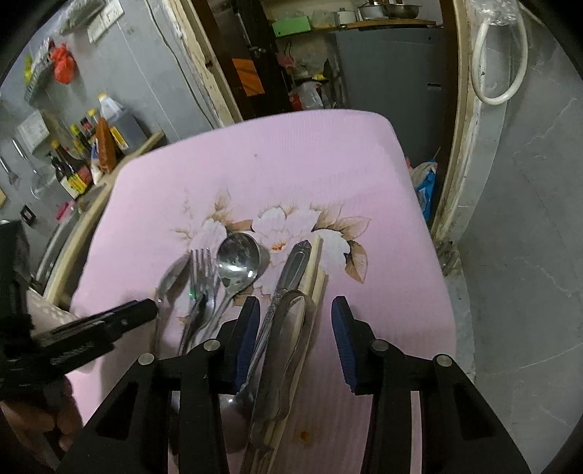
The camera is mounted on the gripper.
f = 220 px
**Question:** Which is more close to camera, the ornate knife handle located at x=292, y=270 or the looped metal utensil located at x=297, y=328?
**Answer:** The looped metal utensil

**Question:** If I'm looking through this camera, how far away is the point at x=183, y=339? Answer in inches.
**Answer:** Around 5.9 inches

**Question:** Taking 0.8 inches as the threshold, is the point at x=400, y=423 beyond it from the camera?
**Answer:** Yes

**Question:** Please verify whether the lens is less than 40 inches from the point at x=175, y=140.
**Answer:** Yes

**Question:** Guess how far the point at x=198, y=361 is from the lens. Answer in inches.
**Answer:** Around 2.6 inches

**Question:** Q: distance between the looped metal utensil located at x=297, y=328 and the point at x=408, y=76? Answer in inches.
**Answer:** Around 39.2 inches

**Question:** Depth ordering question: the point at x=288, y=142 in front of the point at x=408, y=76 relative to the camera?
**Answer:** Yes

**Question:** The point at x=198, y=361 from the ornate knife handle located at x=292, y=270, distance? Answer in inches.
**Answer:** Around 4.1 inches

